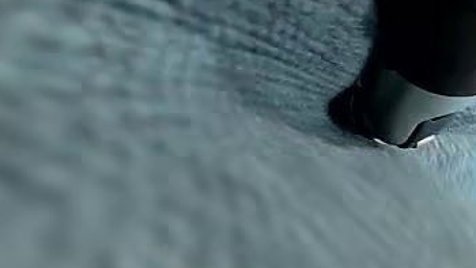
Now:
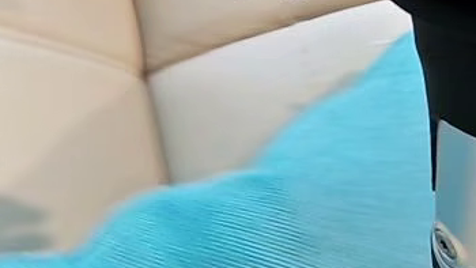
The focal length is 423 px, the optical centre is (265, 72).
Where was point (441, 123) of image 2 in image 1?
on the gripper
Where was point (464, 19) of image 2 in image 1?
on the gripper
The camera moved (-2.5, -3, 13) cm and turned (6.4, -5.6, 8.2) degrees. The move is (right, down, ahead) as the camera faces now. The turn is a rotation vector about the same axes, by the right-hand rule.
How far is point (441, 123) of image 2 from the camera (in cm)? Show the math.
Same point in image 1: it moves with the camera, so can't triangulate
Depth by eye ≈ 6.4 cm
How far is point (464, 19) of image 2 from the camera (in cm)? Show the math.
Same point in image 1: it moves with the camera, so can't triangulate
Depth by eye ≈ 5.1 cm
